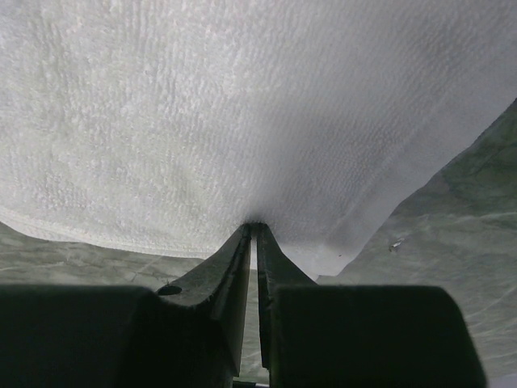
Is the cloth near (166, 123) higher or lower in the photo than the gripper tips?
higher

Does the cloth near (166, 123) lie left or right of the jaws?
left

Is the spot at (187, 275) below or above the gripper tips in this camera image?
below

